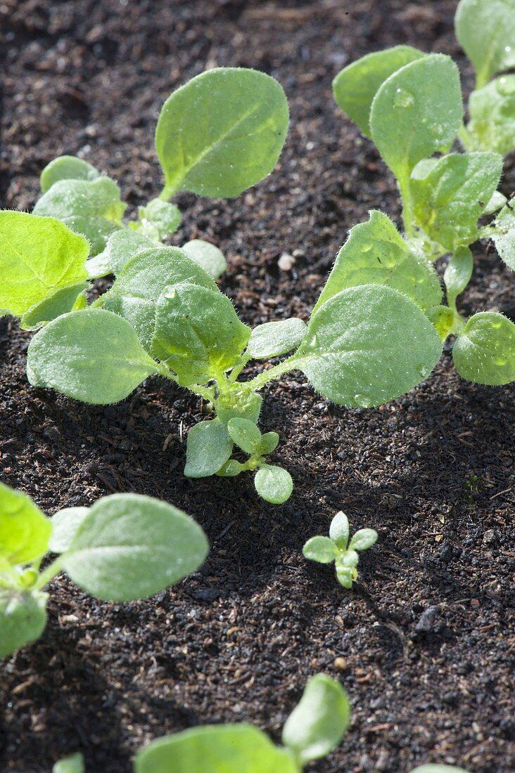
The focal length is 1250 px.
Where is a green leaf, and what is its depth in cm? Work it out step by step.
Location: (368, 346)
Edge pixels: (292, 363), (436, 332)
Span in pixels = √((436 − 292)² + (363 − 332)²) = 147 px
True span ≈ 2.1 cm
Distance from the camera = focal length × true span ÷ span in pixels = 1250 × 2.1 ÷ 147 = 17.9 cm
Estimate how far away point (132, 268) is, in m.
0.183
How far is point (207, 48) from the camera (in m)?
0.256
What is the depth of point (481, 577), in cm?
17.6
